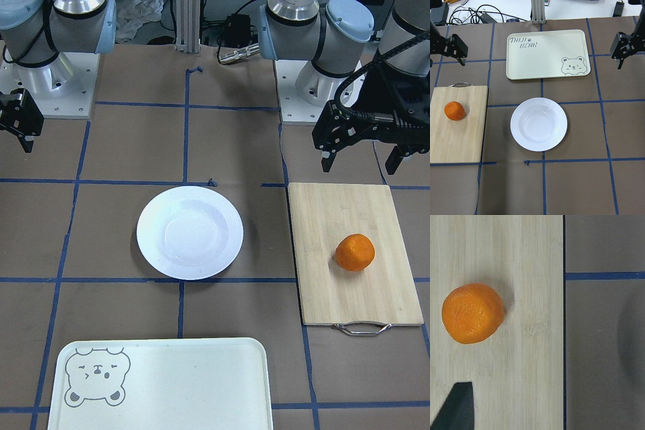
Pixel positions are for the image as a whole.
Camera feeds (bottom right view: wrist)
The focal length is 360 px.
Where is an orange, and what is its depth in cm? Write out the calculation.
Location: (473, 312)
Endpoints: (448, 332), (497, 293)
Size in the image = √((497 − 448)² + (332 − 293)²) = 63 px
Physical size ≈ 7.4 cm
Depth = focal length × physical size / size in the image = 360 × 7.4 / 63 = 42.3 cm
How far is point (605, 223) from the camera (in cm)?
48.2
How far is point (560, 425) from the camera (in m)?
0.484
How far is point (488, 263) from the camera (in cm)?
47.2
